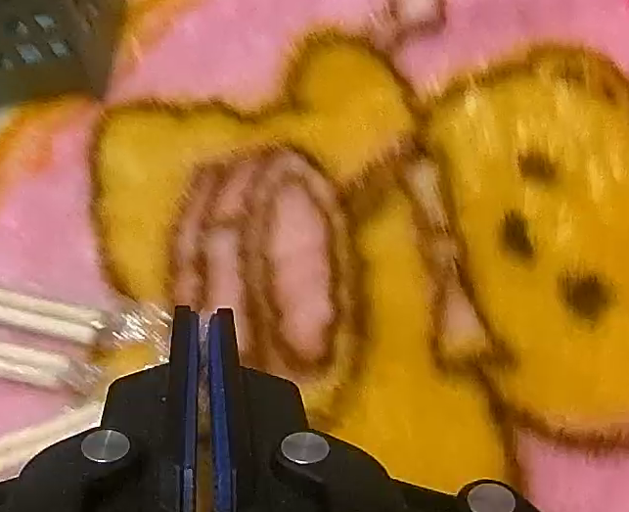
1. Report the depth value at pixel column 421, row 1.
Somewhere near 8.6 inches.
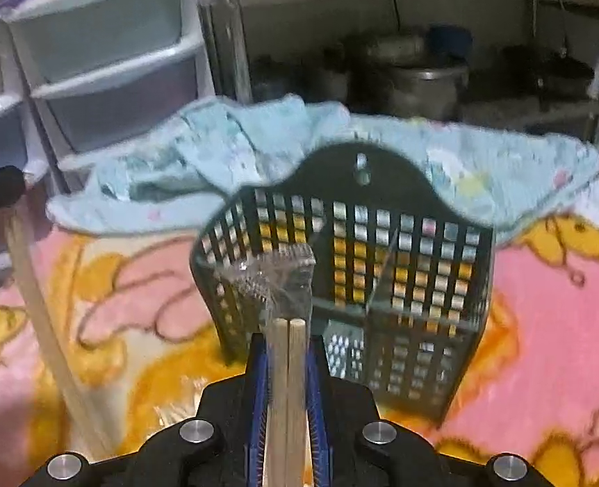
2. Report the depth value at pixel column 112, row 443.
Somewhere near 10.6 inches.
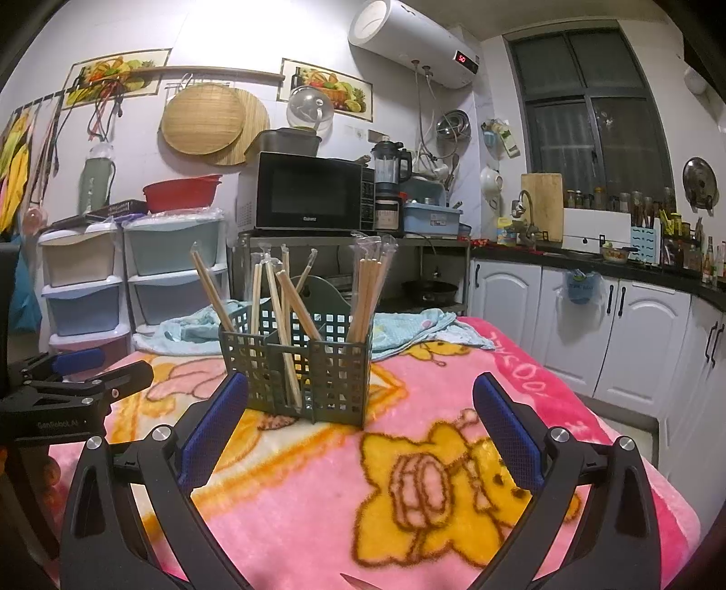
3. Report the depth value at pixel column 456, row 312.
Somewhere near 58.0 inches.
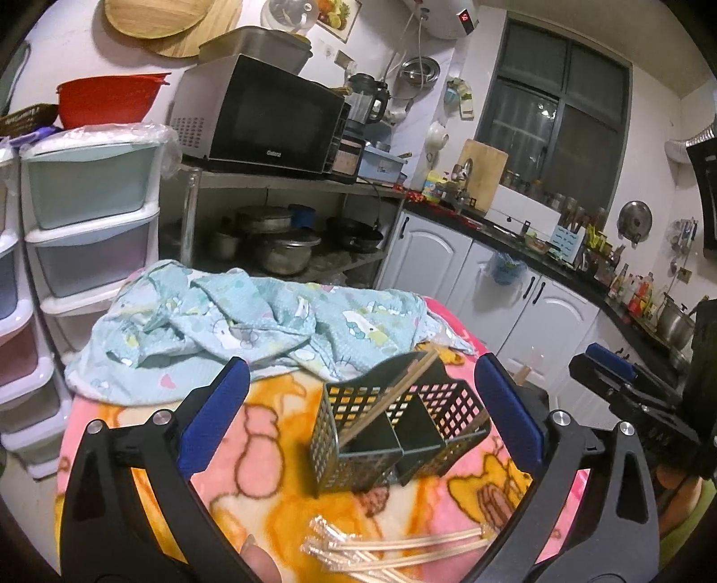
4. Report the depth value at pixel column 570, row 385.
Somewhere near 41.8 inches.
